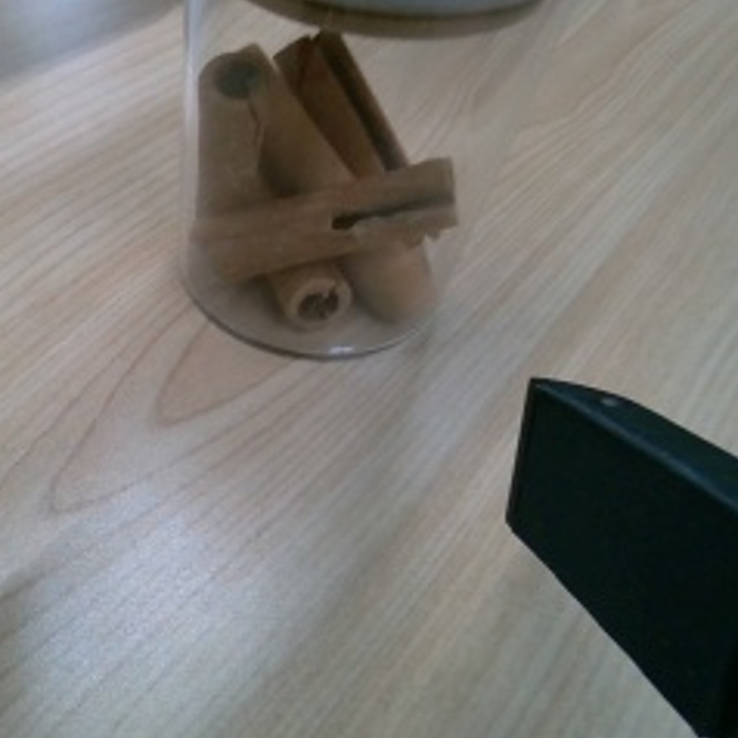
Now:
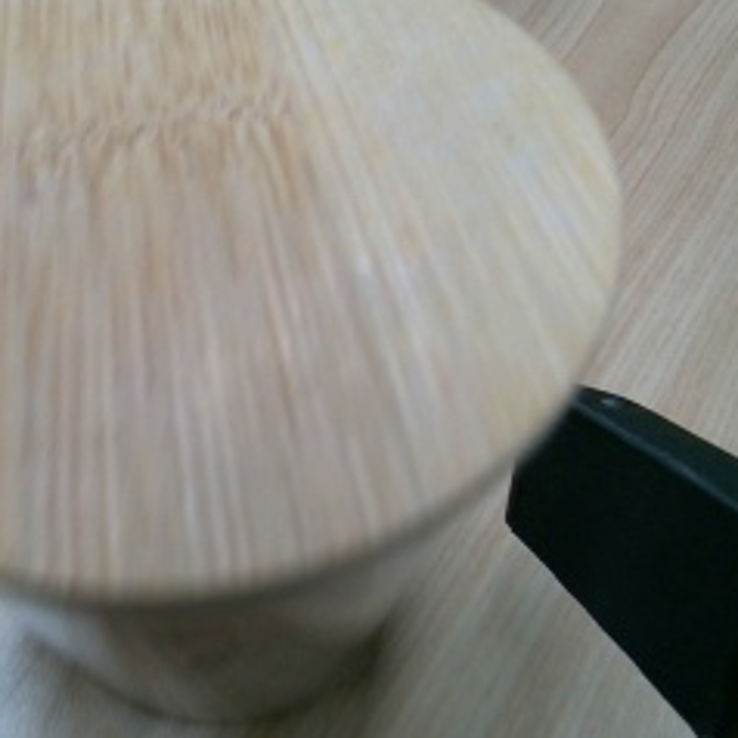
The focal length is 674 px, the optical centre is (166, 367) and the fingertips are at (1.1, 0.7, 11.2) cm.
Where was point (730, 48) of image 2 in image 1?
[704, 32]
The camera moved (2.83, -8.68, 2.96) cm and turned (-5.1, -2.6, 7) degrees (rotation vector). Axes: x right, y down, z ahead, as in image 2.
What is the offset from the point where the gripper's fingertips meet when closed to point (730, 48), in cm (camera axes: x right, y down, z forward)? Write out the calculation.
Same point in image 1: (704, 32)
Lens distortion: small
With the camera's turn undone = (704, 32) rotated by (5.1, 2.6, -7) degrees = (735, -134)
Disparity in y = -134 − 48 = -182 px
Pixels from centre = -134 − 367 = -501 px
Depth = (focal length × move down − pixels from centre × move ahead) ÷ disparity = (674 × (-8.68) − (-501) × 2.96) ÷ (-182) = (-5850.32 − (-1482.96)) ÷ (-182) = -4367.36 ÷ (-182) = 24.0 cm
Right of the camera ≈ 20.3 cm
Down from the camera ≈ -11.5 cm
Offset = (right, down, depth) − fingertips = (20.3, -11.5, 24.0) − (1.1, 0.7, 11.2) = (19.2, -12.2, 12.8) cm
Between the fingers? no
